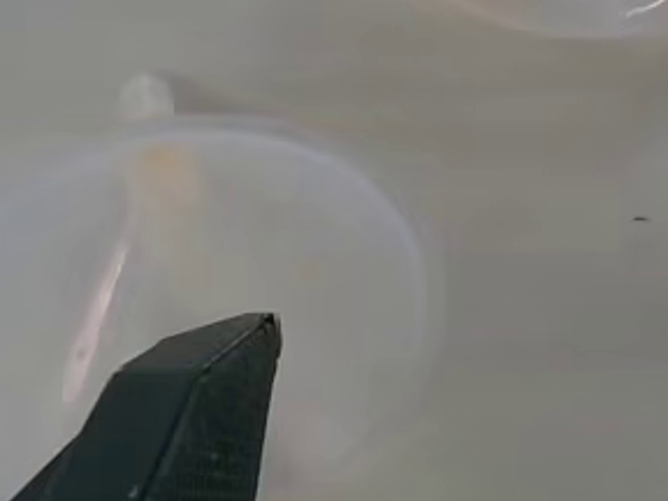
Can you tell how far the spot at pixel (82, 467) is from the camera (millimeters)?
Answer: 69 mm from the camera.
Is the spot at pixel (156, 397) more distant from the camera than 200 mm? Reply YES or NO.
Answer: NO
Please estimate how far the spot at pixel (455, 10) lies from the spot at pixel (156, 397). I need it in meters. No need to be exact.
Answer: They're about 0.13 m apart.
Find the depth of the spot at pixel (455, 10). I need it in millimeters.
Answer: Depth: 183 mm.
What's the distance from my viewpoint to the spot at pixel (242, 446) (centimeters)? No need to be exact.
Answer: It's 9 cm away.
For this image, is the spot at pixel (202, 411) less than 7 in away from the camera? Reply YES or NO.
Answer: YES
